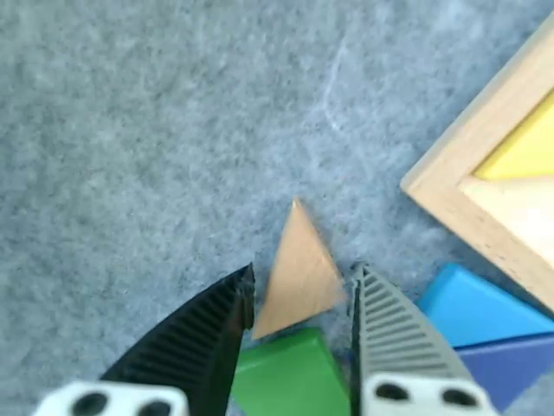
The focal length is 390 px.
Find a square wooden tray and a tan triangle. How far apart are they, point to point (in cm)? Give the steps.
Square wooden tray: at (450, 165), depth ≈ 9.7 cm
Tan triangle: at (299, 251), depth ≈ 11.3 cm
Gap in the image plane ≈ 4.3 cm
Depth gap = 11.3 - 9.7 = 1.6 cm
Total distance = √(gap in the image plane² + depth gap²) = √(4.3² + 1.6²) = 4.6 cm
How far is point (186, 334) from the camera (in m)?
0.093
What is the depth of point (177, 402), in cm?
7.1
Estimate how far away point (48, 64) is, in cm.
10.5
